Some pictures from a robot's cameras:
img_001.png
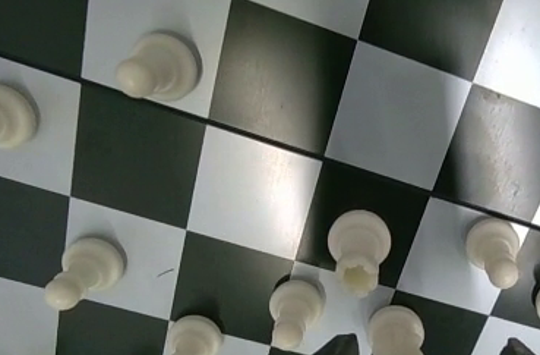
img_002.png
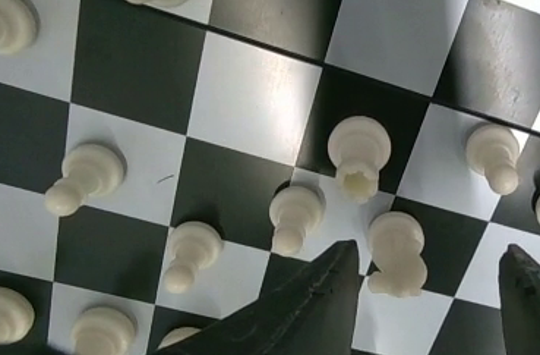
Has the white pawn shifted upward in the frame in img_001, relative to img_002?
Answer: no
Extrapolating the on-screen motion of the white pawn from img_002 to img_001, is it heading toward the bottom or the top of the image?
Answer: the bottom
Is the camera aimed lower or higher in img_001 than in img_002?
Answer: higher
